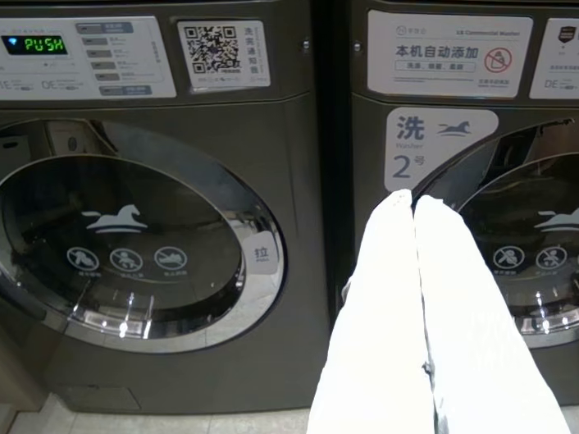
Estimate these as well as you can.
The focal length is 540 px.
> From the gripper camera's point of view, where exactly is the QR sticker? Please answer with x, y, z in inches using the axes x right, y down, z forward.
[-6.6, -9.4, 26.1]
